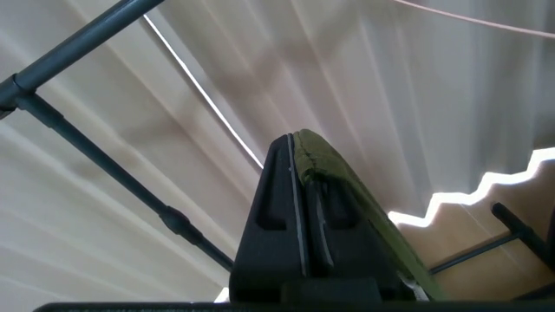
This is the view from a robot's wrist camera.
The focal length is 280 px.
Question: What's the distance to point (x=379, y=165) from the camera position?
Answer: Looks like 0.901 m.

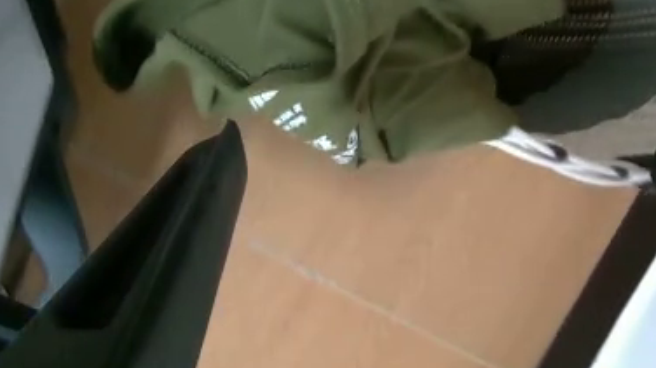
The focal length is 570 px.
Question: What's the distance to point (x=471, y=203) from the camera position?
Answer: Looks like 0.822 m.

